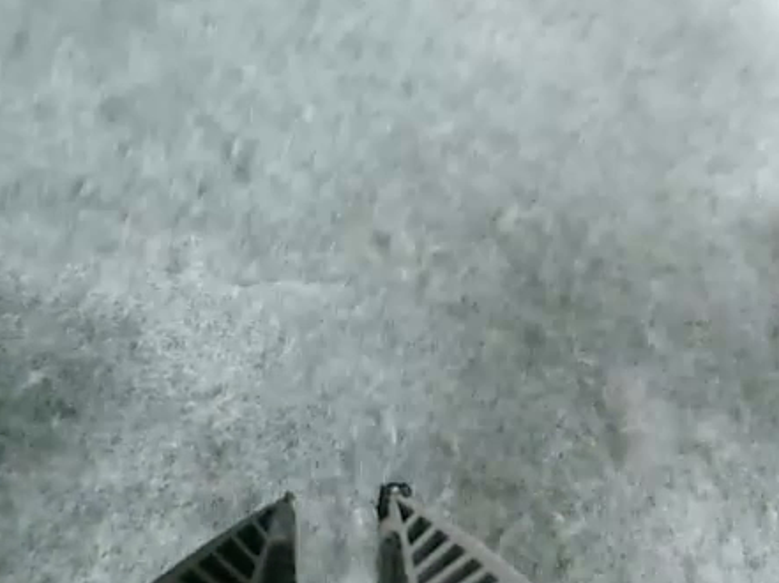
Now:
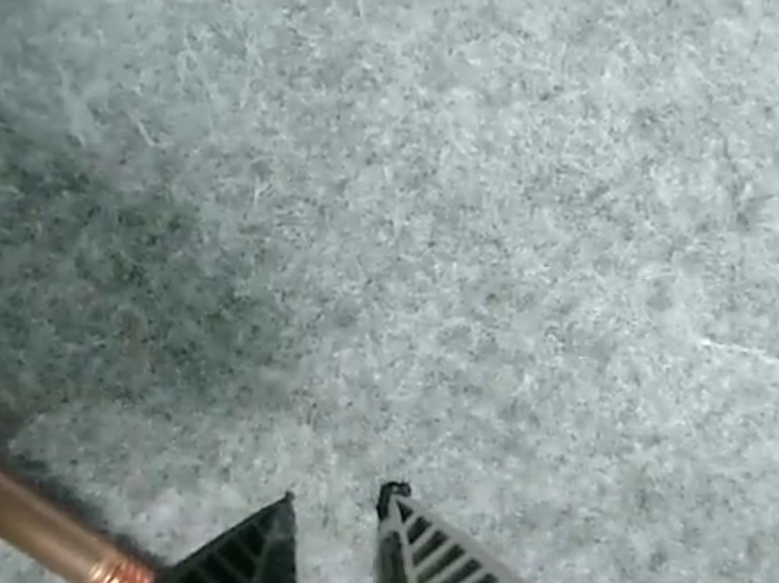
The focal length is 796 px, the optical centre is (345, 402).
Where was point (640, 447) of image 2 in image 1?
[202, 406]
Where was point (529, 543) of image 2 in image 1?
[106, 532]
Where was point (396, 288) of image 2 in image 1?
out of view
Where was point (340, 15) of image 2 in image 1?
out of view
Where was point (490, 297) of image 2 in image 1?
out of view
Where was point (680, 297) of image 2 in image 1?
[202, 259]
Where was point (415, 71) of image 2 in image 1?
out of view
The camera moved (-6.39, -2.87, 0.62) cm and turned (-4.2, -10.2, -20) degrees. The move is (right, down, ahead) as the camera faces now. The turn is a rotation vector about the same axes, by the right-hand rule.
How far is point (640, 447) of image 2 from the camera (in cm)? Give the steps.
In image 1: (202, 406)
Lens distortion: small
Corrected for the turn = (202, 406) rotated by (4.2, 10.2, 20) degrees = (359, 325)
Disparity in x = 359 - 640 = -281 px
Pixels from centre = 359 - 345 = 14 px
Depth = (focal length * move right - pixels from centre * move ahead) / disparity = (796 * (-6.39) - 14 * 0.62) / (-281) = (-5086.44 - 8.68) / (-281) = -5095.12 / (-281) = 18.1 cm
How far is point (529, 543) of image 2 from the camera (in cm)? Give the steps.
In image 1: (106, 532)
Lens distortion: small
Corrected for the turn = (106, 532) rotated by (4.2, 10.2, 20) degrees = (234, 408)
Disparity in x = 234 - 529 = -295 px
Pixels from centre = 234 - 345 = -111 px
Depth = (focal length * move right - pixels from centre * move ahead) / disparity = (796 * (-6.39) - (-111) * 0.62) / (-295) = (-5086.44 - (-68.82)) / (-295) = -5017.62 / (-295) = 17.0 cm
